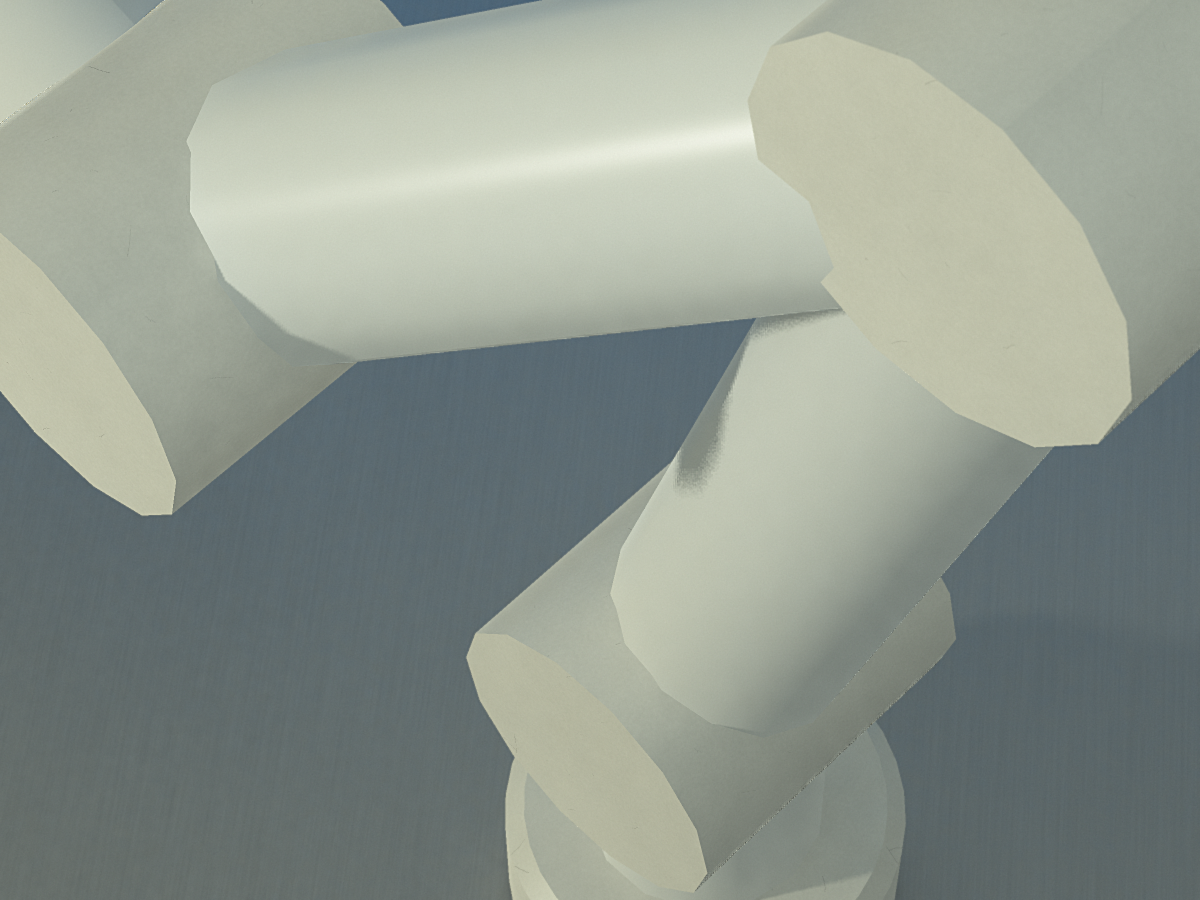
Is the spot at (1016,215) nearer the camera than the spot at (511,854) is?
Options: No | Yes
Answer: Yes
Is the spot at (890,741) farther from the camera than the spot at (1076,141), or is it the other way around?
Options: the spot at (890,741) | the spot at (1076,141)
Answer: the spot at (890,741)
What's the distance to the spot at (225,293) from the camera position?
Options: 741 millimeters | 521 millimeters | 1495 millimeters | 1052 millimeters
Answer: 521 millimeters
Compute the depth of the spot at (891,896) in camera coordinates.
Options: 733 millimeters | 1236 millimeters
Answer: 733 millimeters
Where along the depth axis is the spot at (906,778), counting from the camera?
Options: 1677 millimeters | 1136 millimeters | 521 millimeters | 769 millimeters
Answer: 769 millimeters
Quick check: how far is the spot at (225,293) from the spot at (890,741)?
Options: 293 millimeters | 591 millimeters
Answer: 293 millimeters
